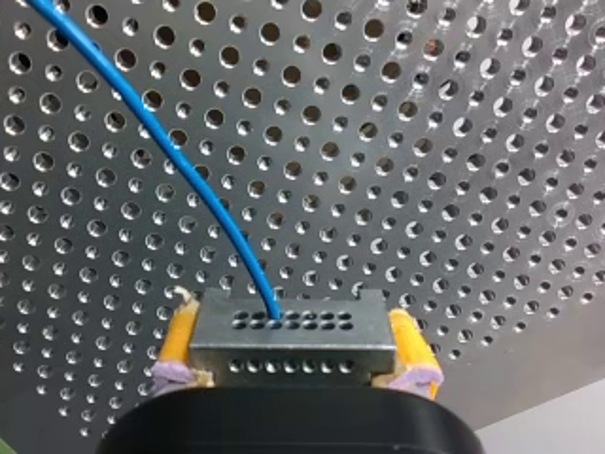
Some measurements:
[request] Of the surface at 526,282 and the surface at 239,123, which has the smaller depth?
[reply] The closer one is the surface at 239,123.
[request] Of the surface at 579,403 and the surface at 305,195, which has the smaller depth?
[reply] The closer one is the surface at 305,195.
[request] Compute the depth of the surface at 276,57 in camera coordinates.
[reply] About 25.2 cm from the camera.
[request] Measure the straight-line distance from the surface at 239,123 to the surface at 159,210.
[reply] Approximately 6.0 cm.
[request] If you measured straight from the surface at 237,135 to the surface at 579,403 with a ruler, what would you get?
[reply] Roughly 28.1 cm in a straight line.
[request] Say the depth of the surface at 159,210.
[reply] The depth is 28.0 cm.
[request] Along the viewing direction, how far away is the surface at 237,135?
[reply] 26.6 cm or so.
